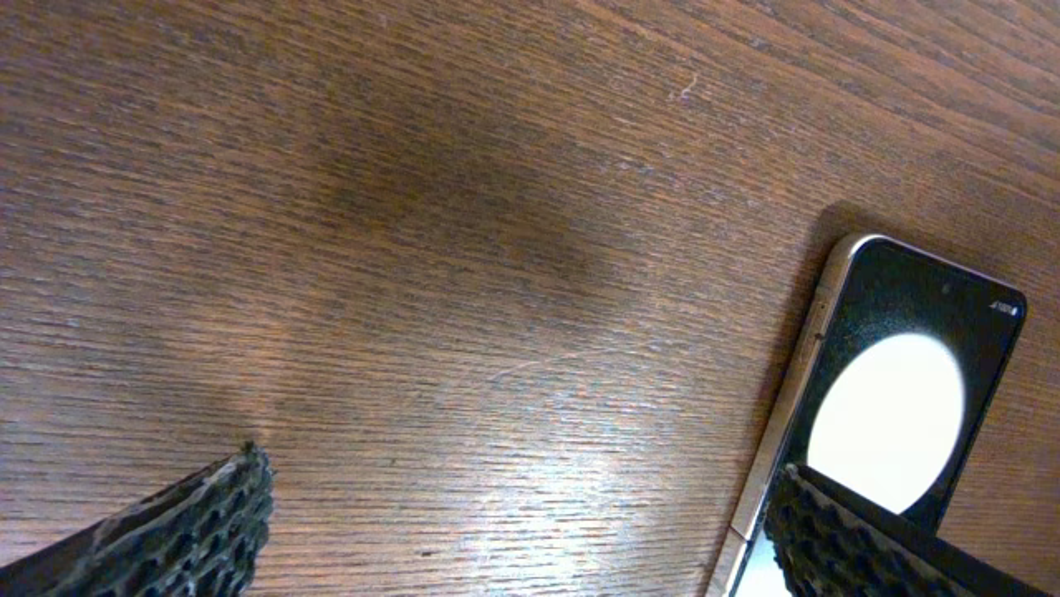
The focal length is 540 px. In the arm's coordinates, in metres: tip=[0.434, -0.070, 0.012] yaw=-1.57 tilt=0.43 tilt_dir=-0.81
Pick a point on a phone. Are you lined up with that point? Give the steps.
Phone: pixel (915, 322)
Where the gripper would land: (495, 442)
Error right in the image ~ 0.112 m
Error up in the image ~ 0.021 m
Image right, in the arm's axes = (cos(yaw), sin(yaw)) = (cos(-1.57), sin(-1.57)) = (0.001, -1.000)
Image up, in the arm's axes = (-sin(yaw), cos(yaw)) = (1.000, 0.001)
Move = error right * image right + error up * image up = 0.112 * (0.001, -1.000) + 0.021 * (1.000, 0.001) = (0.021, -0.112) m
Goal = tip + move = (0.434, -0.070) + (0.021, -0.112) = (0.455, -0.182) m
Length of the move = sqrt(0.021**2 + (-0.112)**2) = 0.114 m
Lined up (within 0.02 m)? 0.114 >= 0.02, so no
